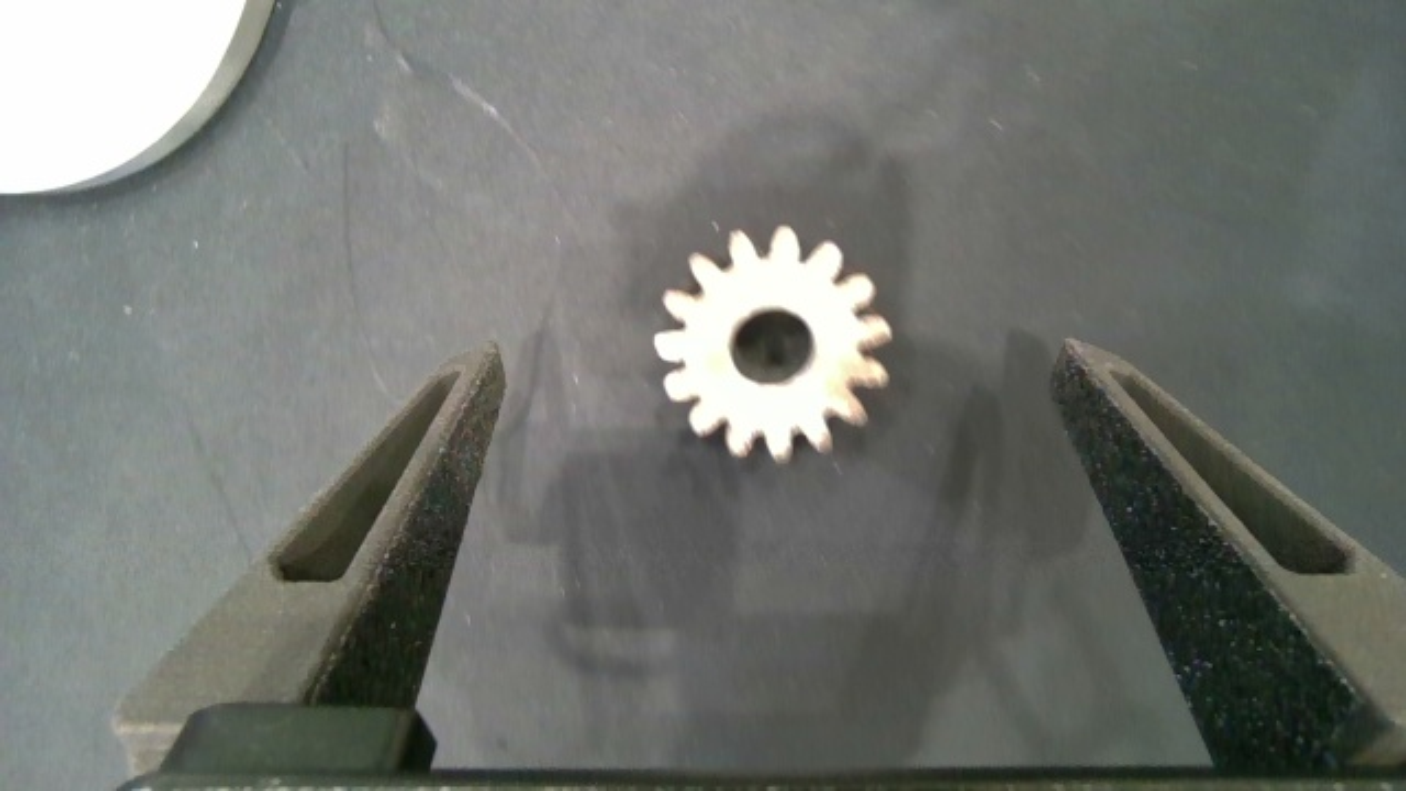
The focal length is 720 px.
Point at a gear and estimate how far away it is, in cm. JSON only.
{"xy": [813, 359], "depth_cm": 13.2}
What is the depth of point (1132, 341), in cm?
15.3
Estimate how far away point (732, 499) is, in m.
0.167
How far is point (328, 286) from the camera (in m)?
0.161
